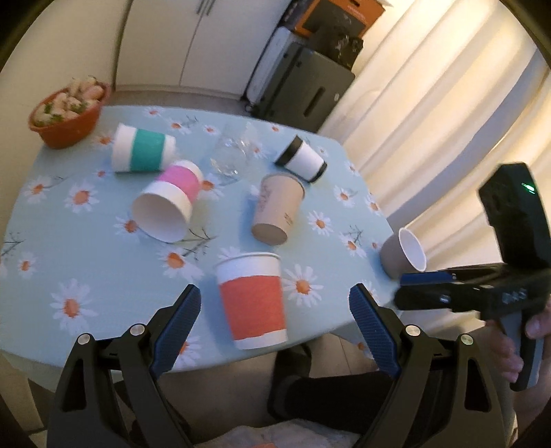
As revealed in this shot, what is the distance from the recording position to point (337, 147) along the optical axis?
2.002ft

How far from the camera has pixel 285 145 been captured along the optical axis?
18.94 inches

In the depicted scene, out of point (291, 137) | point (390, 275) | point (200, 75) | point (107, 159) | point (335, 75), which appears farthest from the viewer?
point (200, 75)

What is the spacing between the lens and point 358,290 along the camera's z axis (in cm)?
10.4

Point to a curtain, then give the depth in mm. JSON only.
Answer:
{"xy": [430, 103], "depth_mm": 645}

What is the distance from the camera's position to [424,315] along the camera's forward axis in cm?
68.8

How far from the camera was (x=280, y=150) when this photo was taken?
1.496ft

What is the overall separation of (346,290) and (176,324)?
0.960 ft

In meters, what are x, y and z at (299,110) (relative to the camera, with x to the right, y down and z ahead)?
(0.135, -0.718, 1.126)

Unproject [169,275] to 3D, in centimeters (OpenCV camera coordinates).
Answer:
(-12.3, 5.1, 22.0)

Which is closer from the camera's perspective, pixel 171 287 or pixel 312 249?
pixel 171 287

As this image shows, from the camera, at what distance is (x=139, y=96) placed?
1.011 m

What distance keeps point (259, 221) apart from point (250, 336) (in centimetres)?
14.1

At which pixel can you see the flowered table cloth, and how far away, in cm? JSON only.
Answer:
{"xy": [103, 269], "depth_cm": 18.1}

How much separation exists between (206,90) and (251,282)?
5.251 ft

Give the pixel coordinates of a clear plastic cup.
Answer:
[232, 155]

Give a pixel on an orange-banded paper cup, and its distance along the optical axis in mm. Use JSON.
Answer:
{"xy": [253, 300], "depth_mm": 190}

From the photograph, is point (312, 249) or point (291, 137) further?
point (291, 137)

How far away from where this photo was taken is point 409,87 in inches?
28.44

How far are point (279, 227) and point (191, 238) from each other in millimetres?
114

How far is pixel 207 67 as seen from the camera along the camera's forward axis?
43.44 inches
